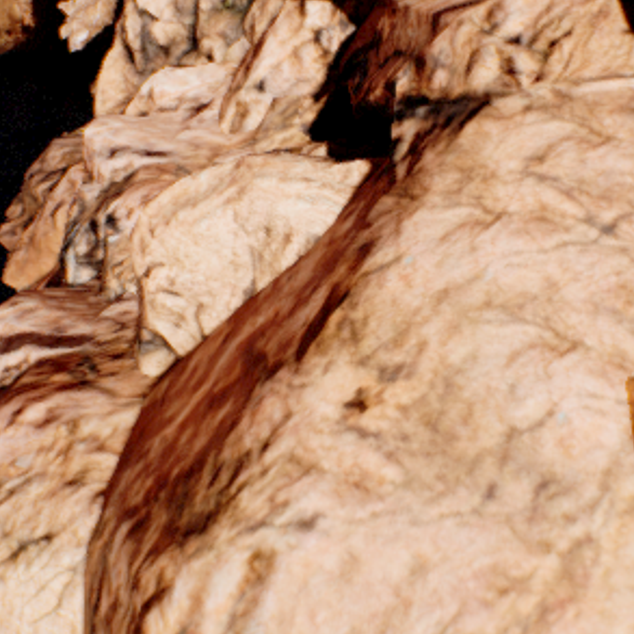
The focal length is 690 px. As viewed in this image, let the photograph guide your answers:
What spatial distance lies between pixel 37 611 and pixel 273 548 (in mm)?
3050

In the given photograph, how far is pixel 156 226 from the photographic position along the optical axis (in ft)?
25.2

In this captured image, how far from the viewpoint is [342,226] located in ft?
22.3

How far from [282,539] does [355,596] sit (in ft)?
1.93

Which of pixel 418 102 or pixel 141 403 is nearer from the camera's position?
pixel 418 102

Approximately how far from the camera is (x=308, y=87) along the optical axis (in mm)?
12306

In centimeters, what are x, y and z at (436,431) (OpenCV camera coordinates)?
(86, 79, 496)

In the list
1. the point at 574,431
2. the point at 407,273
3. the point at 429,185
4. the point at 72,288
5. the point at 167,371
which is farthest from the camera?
the point at 72,288

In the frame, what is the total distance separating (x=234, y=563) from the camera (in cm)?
469

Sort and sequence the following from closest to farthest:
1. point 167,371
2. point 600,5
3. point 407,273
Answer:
point 407,273 < point 600,5 < point 167,371

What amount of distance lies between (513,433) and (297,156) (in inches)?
171

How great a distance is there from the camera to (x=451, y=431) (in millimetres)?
4955

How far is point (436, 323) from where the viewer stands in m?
5.28

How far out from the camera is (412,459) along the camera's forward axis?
4.89 m

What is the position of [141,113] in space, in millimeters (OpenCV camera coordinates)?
(-3630, -4327, 14528)

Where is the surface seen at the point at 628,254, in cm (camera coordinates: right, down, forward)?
(255, -52, 544)

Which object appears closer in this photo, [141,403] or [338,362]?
[338,362]

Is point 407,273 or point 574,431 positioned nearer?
point 574,431

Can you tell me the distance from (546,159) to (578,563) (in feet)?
10.8

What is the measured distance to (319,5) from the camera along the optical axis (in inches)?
488

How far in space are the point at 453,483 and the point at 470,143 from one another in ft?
10.2

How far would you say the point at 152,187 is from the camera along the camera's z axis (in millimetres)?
11060

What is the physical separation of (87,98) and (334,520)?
18.8 meters
